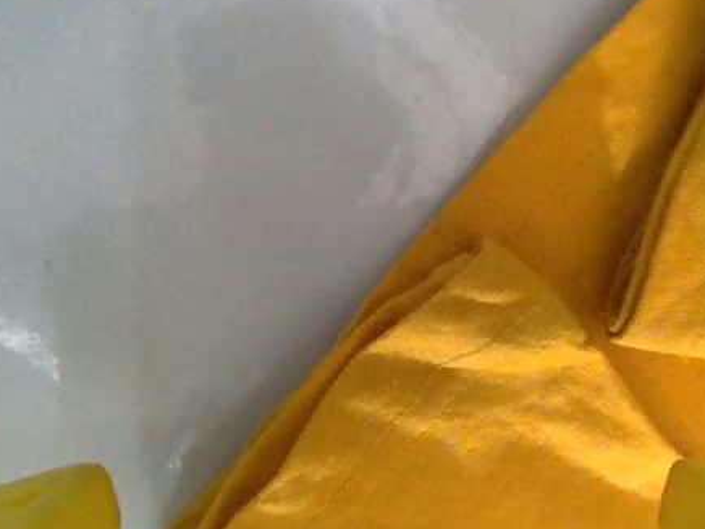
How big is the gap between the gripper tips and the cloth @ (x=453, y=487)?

The gap is 0.031 meters.

